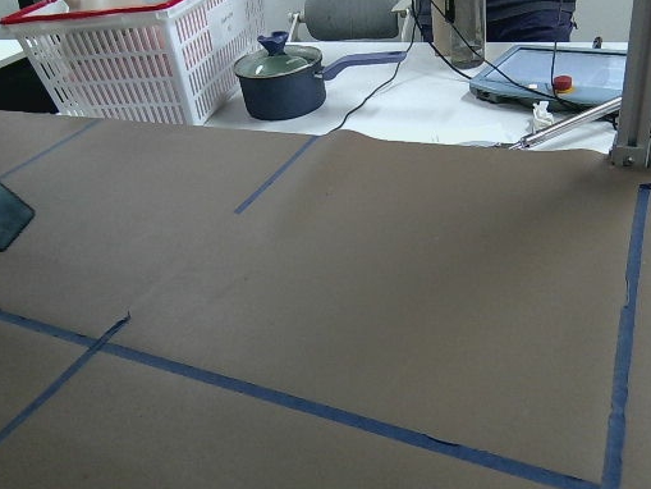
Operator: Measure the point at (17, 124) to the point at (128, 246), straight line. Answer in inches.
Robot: That's roughly 21.1 inches.
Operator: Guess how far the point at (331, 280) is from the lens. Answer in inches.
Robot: 20.9 inches or so.
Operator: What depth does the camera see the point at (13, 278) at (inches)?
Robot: That's 24.6 inches.
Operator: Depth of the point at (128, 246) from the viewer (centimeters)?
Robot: The camera is 64.0 centimeters from the point at (128, 246).
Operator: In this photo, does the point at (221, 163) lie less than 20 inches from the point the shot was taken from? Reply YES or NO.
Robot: NO
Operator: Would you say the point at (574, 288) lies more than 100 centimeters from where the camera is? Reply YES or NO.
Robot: NO
